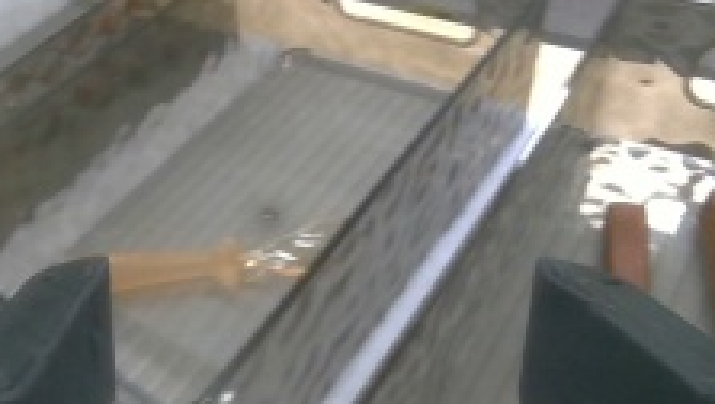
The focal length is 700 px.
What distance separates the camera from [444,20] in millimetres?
377

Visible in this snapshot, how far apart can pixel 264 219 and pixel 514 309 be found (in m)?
0.121

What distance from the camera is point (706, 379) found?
0.235 ft

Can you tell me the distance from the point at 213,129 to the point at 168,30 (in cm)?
5.9

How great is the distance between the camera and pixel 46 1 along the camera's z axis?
0.482m

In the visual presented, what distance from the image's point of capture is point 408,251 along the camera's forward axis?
0.286m

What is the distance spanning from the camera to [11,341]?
2.69 inches

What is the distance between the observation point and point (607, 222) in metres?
0.312

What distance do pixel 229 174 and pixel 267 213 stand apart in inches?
1.46

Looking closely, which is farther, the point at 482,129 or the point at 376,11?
the point at 376,11

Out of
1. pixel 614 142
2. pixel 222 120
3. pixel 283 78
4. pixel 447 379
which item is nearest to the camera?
pixel 447 379

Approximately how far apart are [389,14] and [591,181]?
0.452ft

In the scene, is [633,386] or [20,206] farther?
[20,206]

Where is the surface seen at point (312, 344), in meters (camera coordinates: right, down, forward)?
(-0.015, 0.048, 0.232)

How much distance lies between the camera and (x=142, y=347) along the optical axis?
0.917ft

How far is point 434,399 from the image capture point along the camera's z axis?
0.251m

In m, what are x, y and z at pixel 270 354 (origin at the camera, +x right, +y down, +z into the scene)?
(-0.026, 0.046, 0.205)

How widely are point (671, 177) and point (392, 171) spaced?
0.169 m

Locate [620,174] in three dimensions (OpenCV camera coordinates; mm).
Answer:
(121, -12, 349)

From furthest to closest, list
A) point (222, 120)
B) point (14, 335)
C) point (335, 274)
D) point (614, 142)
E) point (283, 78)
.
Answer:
point (283, 78), point (222, 120), point (614, 142), point (335, 274), point (14, 335)

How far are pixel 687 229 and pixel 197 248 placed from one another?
217mm

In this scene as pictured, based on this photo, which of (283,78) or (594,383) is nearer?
(594,383)

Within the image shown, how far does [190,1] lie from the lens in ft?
1.187
